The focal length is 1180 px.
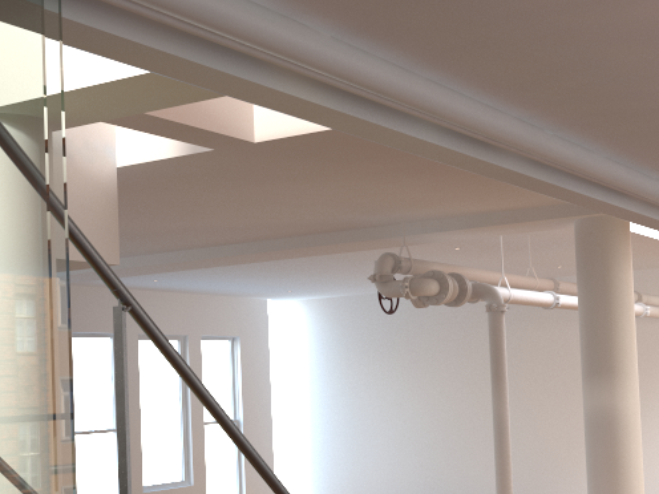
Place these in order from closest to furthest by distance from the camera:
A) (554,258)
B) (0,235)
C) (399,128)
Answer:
(0,235), (399,128), (554,258)

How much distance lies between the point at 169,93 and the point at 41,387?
6.61ft

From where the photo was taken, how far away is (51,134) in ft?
5.61

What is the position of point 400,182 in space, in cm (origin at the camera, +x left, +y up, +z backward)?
(-36, 32, -602)

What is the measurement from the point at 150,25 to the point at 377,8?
0.40 metres

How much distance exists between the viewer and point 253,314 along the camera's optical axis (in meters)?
14.3

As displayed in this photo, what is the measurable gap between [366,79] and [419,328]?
11.7m

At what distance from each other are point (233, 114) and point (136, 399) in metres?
7.98

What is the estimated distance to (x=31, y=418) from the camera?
1.62 m

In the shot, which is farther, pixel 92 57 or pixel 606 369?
pixel 606 369

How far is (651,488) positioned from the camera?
12309 mm

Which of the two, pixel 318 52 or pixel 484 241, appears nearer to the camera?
pixel 318 52

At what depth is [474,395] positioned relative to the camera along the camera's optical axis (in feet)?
44.2

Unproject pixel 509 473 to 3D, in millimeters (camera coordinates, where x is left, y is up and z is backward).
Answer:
(-1113, -1399, -7203)

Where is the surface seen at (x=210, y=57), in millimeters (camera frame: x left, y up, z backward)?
(215, 341, -2164)

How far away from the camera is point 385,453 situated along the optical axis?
552 inches

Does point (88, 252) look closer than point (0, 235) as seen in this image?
No

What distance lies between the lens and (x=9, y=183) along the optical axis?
5.35 ft

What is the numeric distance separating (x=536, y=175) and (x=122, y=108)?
50.6 inches

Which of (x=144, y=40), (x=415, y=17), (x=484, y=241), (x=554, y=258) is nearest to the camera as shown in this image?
(x=144, y=40)

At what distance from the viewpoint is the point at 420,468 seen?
13.8 m

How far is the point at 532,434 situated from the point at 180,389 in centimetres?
396

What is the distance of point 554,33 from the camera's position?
2.31 m
